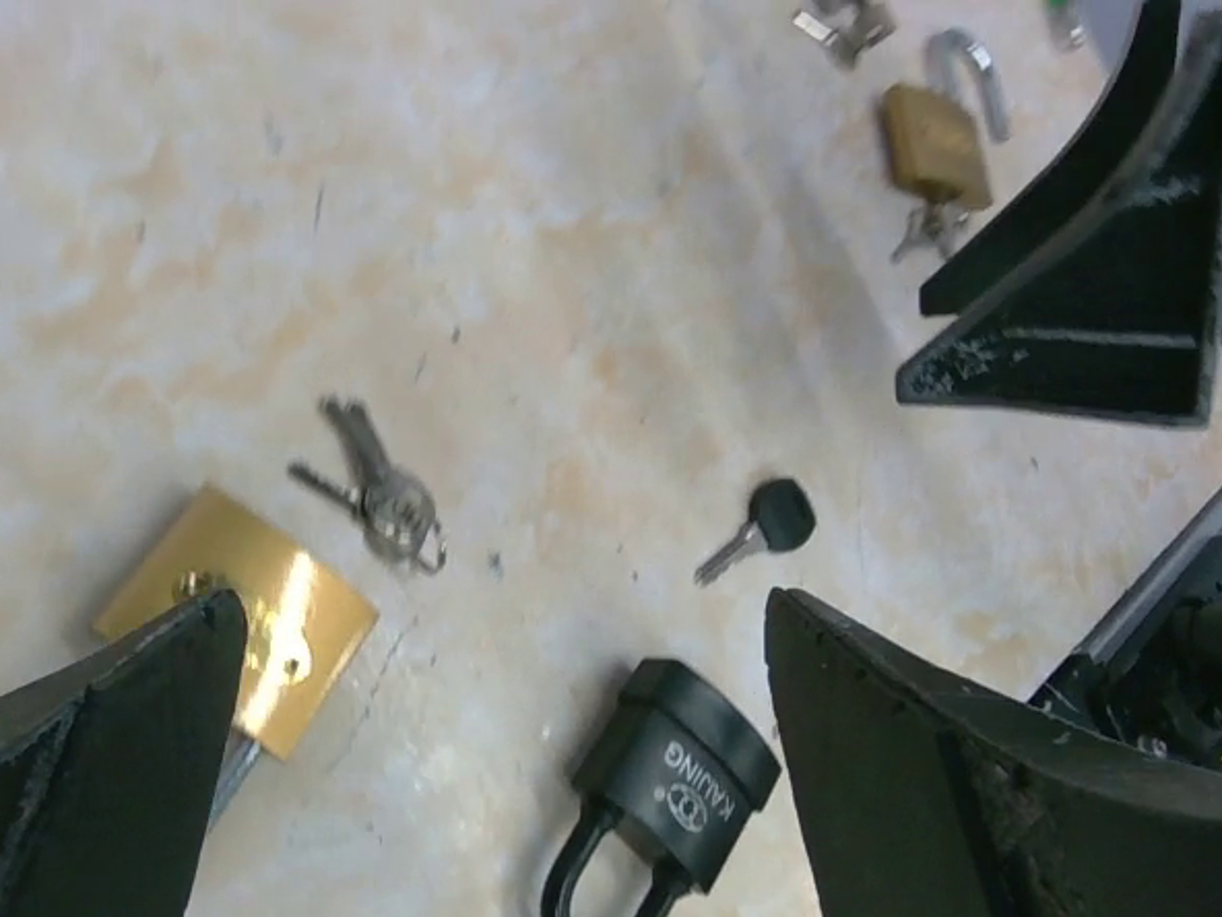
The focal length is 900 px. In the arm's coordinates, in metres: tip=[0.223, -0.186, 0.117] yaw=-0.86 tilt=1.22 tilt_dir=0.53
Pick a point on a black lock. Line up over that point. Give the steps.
Black lock: pixel (680, 769)
Spot straight below the gripper: (338, 668)
Offset right in the image ≈ 0.102 m
Offset up in the image ≈ -0.024 m
Image right, in the arm's axes = (cos(yaw), sin(yaw)) = (cos(-0.86), sin(-0.86)) = (0.652, -0.758)
Image up, in the arm's axes = (-sin(yaw), cos(yaw)) = (0.758, 0.652)
Move = offset right × image right + offset up × image up = 0.102 × (0.652, -0.758) + (-0.024) × (0.758, 0.652) = (0.048, -0.093) m
Goal = tip + move = (0.223, -0.186) + (0.048, -0.093) = (0.271, -0.279) m
Distance to move = √(0.048² + (-0.093)²) = 0.105 m
Already lined up (within 0.02 m)? 0.105 ≥ 0.02, so no
